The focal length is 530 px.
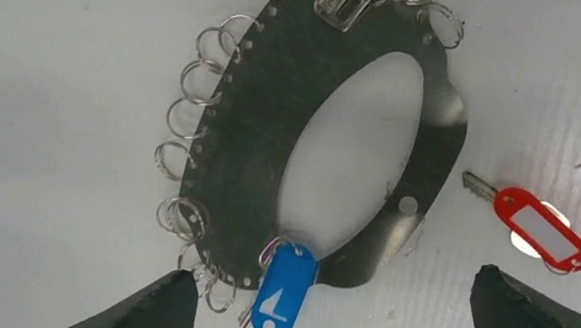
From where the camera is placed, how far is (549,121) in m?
0.23

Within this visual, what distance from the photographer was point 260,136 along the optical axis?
26.8 cm

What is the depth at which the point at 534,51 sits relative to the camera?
0.23m

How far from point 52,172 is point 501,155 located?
243 mm

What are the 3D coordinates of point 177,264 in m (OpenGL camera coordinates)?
(-0.061, -0.056, -0.294)

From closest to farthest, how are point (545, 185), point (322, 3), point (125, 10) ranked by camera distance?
1. point (545, 185)
2. point (322, 3)
3. point (125, 10)

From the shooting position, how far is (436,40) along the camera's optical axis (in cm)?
23.7

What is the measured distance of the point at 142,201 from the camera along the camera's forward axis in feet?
0.97

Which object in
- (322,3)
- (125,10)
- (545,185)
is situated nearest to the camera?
(545,185)

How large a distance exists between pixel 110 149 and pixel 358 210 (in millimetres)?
140

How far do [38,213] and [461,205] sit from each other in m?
0.24

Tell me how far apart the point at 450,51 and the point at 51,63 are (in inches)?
8.35

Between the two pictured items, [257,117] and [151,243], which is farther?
[151,243]

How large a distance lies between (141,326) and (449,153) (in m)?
0.17

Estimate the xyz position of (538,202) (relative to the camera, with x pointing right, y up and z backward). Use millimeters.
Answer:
(105, -16, -216)

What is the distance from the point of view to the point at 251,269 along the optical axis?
278 millimetres

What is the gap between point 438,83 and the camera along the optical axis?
0.24 m

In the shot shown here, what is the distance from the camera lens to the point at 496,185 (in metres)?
0.23

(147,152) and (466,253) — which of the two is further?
(147,152)

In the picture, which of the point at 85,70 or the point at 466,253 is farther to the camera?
the point at 85,70

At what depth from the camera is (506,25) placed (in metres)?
0.23

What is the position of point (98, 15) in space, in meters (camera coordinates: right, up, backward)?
(-0.099, 0.076, -0.293)

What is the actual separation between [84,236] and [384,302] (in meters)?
0.17
